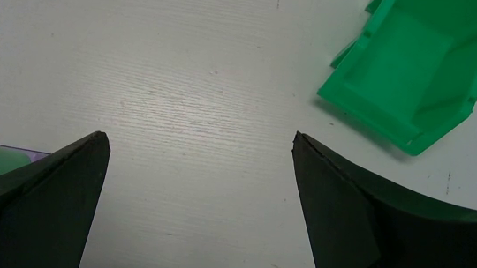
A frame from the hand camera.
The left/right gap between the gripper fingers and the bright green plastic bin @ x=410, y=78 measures 9.2 inches to the right.
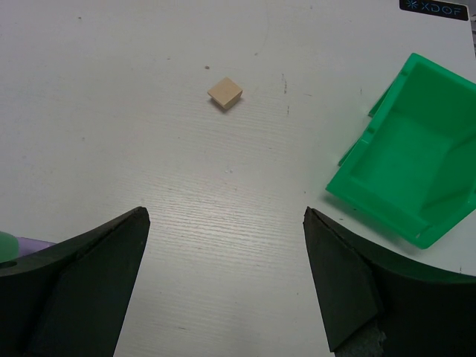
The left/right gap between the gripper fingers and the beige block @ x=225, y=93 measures 0.4 inches to the left.
